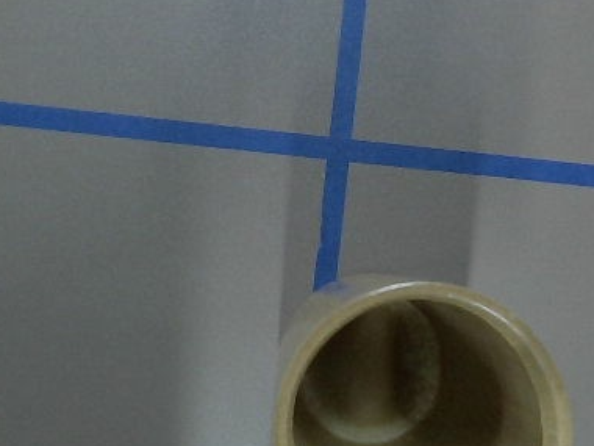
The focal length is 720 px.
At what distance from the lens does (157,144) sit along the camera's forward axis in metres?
0.322

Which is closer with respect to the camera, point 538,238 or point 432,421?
point 432,421

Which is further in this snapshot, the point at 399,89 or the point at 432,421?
the point at 399,89

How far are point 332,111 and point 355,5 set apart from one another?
1.90 inches

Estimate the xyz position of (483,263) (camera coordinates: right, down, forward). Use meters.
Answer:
(0.084, 0.018, 0.324)

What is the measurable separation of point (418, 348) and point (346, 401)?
0.129 feet

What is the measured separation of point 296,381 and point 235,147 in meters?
0.152

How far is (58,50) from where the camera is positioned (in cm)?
32.3

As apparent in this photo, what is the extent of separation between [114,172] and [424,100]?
141 millimetres

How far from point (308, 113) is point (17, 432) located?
0.191 m

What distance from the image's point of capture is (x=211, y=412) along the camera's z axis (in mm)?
319

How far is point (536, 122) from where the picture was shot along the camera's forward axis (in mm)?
328

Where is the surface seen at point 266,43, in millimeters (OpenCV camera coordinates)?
(-13, -79, 326)

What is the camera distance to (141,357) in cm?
31.9

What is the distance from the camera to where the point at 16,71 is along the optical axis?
0.322 m

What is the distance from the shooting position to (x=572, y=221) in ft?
1.071

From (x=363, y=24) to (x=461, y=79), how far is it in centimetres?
5.0

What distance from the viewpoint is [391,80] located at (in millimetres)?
326

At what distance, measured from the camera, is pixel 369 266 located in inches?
12.71

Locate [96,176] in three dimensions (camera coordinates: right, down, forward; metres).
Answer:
(-0.088, -0.020, 0.321)
